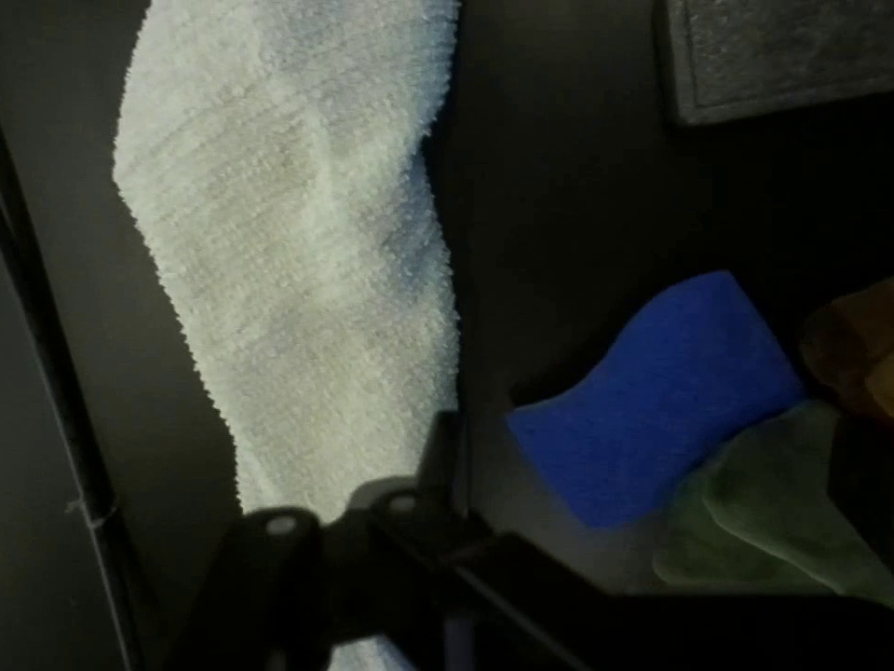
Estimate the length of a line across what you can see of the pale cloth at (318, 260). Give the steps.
Actual size: about 11.5 cm
Opposite edges: (153, 260), (449, 261)
Size in the image = sqrt((449 - 153)^2 + (261 - 260)^2) = 296 px
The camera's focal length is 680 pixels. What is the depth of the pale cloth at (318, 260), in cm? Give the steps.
Depth = focal length * actual size / size in the image = 680 * 11.5 / 296 = 26.4 cm
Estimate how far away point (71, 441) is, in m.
0.323
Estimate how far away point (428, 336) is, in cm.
27.5
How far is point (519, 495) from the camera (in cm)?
31.6
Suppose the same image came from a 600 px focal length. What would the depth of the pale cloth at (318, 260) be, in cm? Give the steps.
Depth = focal length * actual size / size in the image = 600 * 11.5 / 296 = 23.3 cm
